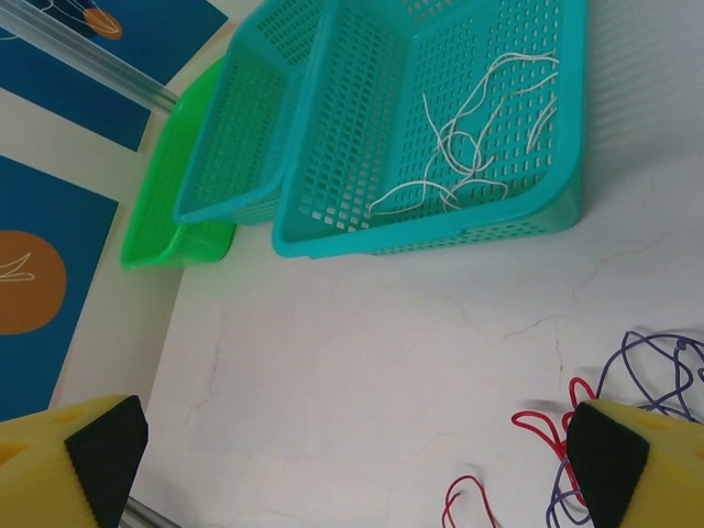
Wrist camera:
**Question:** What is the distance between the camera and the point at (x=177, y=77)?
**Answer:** Approximately 818 mm.

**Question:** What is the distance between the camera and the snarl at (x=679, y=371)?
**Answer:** Approximately 233 mm.

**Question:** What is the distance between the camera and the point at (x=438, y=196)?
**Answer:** Approximately 399 mm.

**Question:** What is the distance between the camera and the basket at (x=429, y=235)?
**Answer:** Approximately 258 mm.

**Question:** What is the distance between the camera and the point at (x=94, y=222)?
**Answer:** Approximately 751 mm.

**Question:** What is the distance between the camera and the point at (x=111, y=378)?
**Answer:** Approximately 728 mm.

